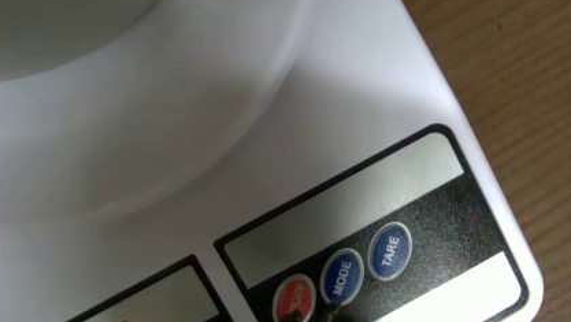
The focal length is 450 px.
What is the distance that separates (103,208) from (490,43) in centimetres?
12.1

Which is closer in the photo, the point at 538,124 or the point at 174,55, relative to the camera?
the point at 174,55

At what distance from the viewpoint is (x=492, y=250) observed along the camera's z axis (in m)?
0.113

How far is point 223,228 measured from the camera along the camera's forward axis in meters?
0.113

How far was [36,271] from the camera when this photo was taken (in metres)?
0.115

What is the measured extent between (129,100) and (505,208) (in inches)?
3.89

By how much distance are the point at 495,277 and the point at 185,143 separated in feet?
0.286

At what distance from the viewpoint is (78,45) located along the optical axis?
10.9 centimetres

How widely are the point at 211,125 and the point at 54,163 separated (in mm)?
38

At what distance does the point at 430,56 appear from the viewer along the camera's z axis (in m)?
0.113

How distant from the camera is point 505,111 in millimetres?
133

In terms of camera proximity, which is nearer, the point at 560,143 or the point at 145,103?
the point at 145,103

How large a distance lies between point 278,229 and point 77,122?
0.054 meters

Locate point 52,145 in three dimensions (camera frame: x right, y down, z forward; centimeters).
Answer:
(-5.4, -0.3, 10.8)

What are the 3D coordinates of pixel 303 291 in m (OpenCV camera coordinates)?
(0.005, 0.034, 0.114)

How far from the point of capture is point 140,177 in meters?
0.110

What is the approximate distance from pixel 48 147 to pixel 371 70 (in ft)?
0.261

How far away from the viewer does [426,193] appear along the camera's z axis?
0.370 feet

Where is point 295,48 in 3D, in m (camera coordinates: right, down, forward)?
(0.003, -0.027, 0.110)

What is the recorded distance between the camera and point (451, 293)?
0.372 ft
